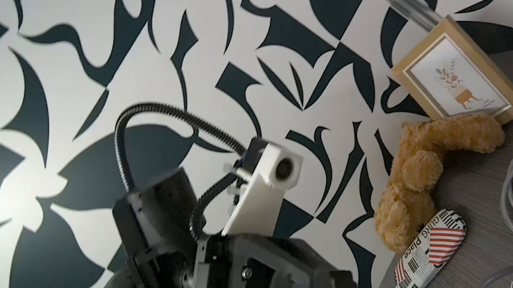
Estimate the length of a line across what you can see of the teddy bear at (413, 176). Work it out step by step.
Physical span ~ 24.2 cm
Endpoints: (375, 219), (471, 113)
Span in the image = sqrt((471 - 375)**2 + (219 - 113)**2) = 143 px
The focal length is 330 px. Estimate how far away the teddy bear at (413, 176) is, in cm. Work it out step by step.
Distance from the camera = focal length * physical span / span in the image = 330 * 24.2 / 143 = 55.8 cm
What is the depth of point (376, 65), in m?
0.731
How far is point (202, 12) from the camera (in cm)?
65.0
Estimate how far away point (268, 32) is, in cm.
67.9
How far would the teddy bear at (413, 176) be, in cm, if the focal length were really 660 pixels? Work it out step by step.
Distance from the camera = focal length * physical span / span in the image = 660 * 24.2 / 143 = 111.7 cm
